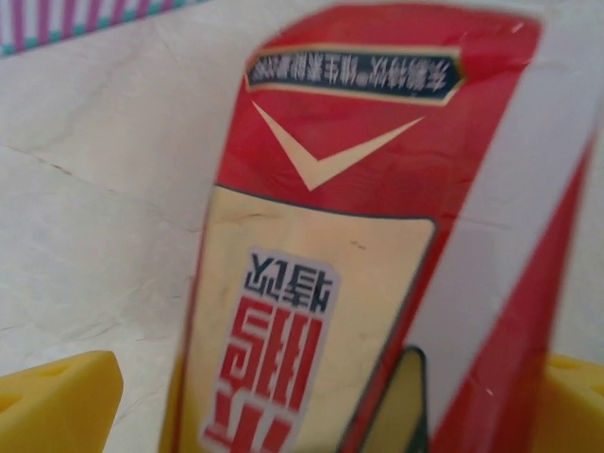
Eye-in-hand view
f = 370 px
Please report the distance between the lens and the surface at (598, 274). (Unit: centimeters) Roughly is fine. Approximately 11 cm.
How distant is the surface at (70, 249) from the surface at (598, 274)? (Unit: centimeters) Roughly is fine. Approximately 17 cm.
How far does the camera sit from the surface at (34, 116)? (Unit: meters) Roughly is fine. Approximately 0.15 m.
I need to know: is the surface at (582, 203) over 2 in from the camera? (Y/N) Y.
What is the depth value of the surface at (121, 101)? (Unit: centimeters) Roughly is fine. Approximately 14 cm.
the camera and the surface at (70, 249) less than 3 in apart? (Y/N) N.
